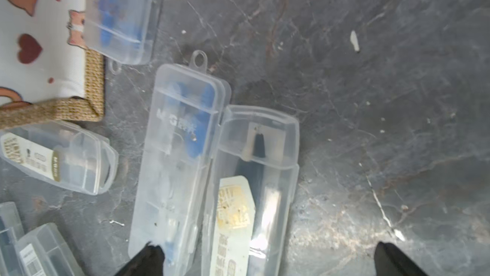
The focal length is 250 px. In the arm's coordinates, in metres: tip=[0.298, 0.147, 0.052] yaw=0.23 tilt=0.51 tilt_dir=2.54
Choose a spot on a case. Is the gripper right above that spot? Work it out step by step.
Case: pixel (191, 96)
Going straight down, the gripper lands at: (301, 204)
Gap right in the image ≈ -0.058 m
Gap up in the image ≈ 0.055 m
Image right, in the arm's axes = (cos(yaw), sin(yaw)) = (cos(0.23), sin(0.23)) = (0.974, 0.228)
Image up, in the arm's axes = (-sin(yaw), cos(yaw)) = (-0.228, 0.974)
Move = gap right × image right + gap up × image up = -0.058 × (0.974, 0.228) + 0.055 × (-0.228, 0.974) = (-0.069, 0.040) m
Target = tip + move = (0.298, 0.147) + (-0.069, 0.040) = (0.229, 0.187) m
Distance to move = √((-0.069)² + 0.040²) = 0.080 m
Lined up (within 0.02 m)? 0.080 ≥ 0.02, so no
